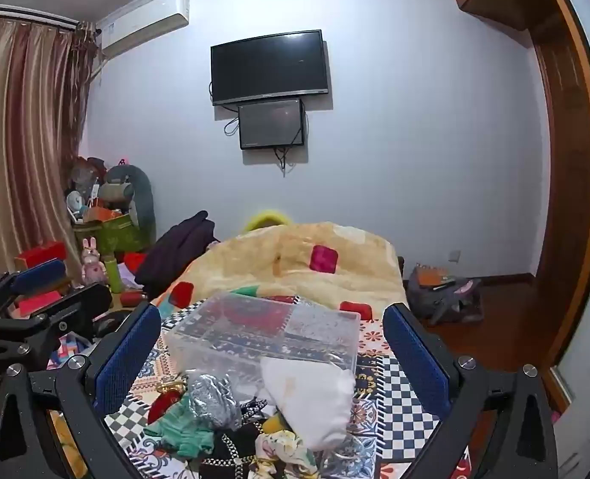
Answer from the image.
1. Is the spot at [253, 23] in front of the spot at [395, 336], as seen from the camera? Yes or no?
no
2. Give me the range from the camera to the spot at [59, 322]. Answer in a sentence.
The z-distance from the camera to the spot at [59, 322] is 9 cm.
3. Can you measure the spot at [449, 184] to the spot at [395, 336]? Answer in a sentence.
The vector from the spot at [449, 184] to the spot at [395, 336] has a length of 168 cm.
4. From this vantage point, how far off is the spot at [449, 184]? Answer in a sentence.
The range from the camera to the spot at [449, 184] is 145 cm.
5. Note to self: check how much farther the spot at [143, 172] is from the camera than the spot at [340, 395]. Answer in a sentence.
The camera's distance to the spot at [143, 172] is greater than its distance to the spot at [340, 395] by 141 cm.
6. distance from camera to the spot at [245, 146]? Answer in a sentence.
The camera sees the spot at [245, 146] at a depth of 148 cm.
